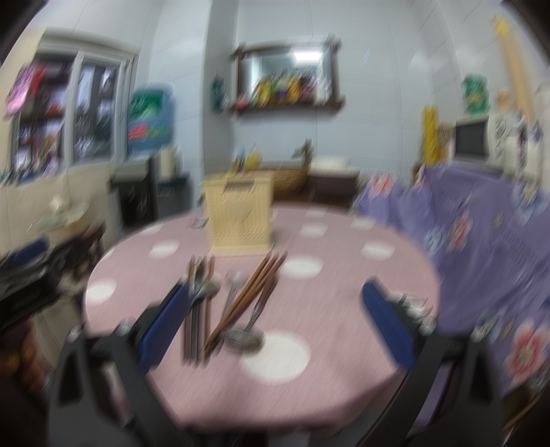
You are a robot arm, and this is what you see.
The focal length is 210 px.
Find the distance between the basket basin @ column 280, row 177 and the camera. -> About 1019 millimetres from the camera.
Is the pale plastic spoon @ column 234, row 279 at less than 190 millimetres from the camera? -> No.
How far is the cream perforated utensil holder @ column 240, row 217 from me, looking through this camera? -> About 417 millimetres.
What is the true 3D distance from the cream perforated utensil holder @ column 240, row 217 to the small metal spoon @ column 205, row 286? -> 164 millimetres or so.
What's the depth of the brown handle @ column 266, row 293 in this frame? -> I'd estimate 295 millimetres.
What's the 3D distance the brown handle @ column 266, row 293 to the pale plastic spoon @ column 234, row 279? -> About 58 millimetres apart.
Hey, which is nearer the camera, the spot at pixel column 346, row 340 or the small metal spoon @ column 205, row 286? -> The spot at pixel column 346, row 340 is nearer.
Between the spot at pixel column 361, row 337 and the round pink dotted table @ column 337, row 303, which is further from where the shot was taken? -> The round pink dotted table @ column 337, row 303, by depth.
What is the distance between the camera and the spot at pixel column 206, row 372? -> Maybe 165 millimetres.
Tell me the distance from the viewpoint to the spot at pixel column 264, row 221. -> About 429 millimetres.
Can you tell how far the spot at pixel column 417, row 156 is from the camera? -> I'd estimate 1167 millimetres.
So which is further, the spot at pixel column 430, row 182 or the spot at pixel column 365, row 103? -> The spot at pixel column 365, row 103 is further away.
